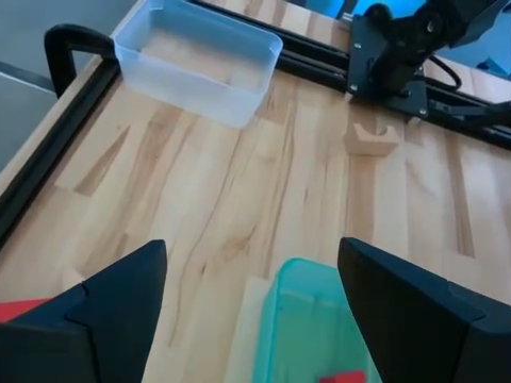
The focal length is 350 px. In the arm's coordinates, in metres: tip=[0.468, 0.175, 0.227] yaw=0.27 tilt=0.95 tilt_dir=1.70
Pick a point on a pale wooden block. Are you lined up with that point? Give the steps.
Pale wooden block: pixel (244, 344)
Where the gripper would land, going straight down: (185, 362)
Error right in the image ≈ 0.053 m
Error up in the image ≈ 0.018 m
Image right, in the arm's axes = (cos(yaw), sin(yaw)) = (cos(0.27), sin(0.27)) = (0.964, 0.267)
Image up, in the arm's axes = (-sin(yaw), cos(yaw)) = (-0.267, 0.964)
Move = error right * image right + error up * image up = 0.053 * (0.964, 0.267) + 0.018 * (-0.267, 0.964) = (0.046, 0.032) m
New position = tip + move = (0.468, 0.175) + (0.046, 0.032) = (0.514, 0.207) m
Distance to move = sqrt(0.046^2 + 0.032^2) = 0.056 m
Lined up (within 0.02 m)? 0.056 >= 0.02, so no
